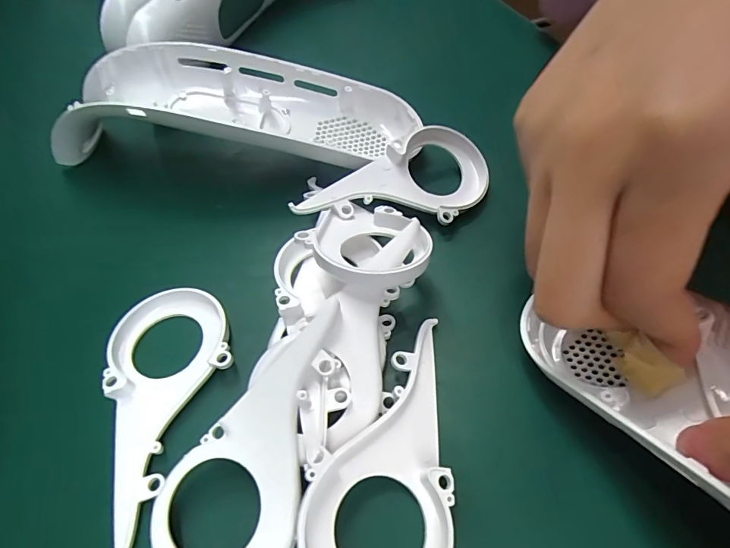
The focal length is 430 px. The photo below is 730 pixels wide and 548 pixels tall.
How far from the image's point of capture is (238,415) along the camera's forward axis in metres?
0.138

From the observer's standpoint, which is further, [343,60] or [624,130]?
[343,60]

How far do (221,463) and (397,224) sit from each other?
0.358 feet

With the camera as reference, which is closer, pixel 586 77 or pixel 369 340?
pixel 586 77

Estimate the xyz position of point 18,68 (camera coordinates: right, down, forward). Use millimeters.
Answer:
(-398, -236, 489)

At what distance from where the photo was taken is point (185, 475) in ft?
0.434

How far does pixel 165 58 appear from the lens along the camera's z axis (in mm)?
219

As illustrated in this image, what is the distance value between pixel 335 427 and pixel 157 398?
0.226 ft

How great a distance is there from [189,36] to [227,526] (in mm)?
262

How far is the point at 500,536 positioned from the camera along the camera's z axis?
0.137m

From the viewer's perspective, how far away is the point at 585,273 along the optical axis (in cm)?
11.5

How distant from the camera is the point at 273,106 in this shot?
22.2cm

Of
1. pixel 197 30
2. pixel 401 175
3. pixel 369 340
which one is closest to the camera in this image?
pixel 369 340

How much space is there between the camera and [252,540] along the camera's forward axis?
4.90 inches

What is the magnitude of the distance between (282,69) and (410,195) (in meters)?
0.096

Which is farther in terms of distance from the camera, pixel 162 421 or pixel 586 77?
pixel 162 421

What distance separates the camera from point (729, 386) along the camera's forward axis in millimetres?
132

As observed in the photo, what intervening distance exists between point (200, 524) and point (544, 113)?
159 mm

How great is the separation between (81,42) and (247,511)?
19.95 inches

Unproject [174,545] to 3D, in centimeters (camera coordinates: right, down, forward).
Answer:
(-5.6, 8.0, 12.5)

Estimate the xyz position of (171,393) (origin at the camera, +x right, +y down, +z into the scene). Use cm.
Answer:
(-7.1, 4.4, 15.8)

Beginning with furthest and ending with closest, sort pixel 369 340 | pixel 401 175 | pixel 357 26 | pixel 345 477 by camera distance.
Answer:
pixel 357 26
pixel 401 175
pixel 369 340
pixel 345 477

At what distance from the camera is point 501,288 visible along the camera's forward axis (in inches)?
7.05
